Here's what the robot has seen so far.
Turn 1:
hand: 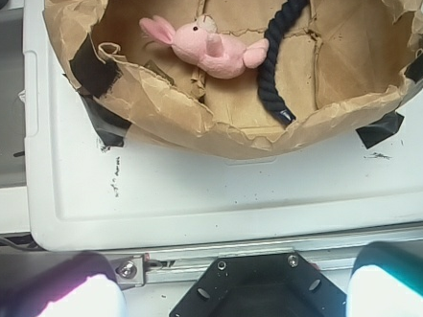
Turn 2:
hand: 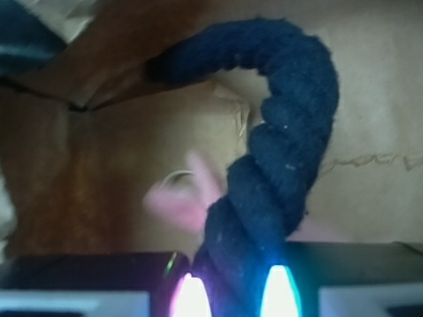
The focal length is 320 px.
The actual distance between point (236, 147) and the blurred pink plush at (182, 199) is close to 41 millimetres.
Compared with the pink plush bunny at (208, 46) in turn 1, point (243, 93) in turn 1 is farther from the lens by 39 millimetres.
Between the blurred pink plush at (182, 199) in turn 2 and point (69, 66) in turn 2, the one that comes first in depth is point (69, 66) in turn 2.
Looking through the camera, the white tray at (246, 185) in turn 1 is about 284 millimetres away.
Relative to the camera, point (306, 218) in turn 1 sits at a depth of 275 millimetres.
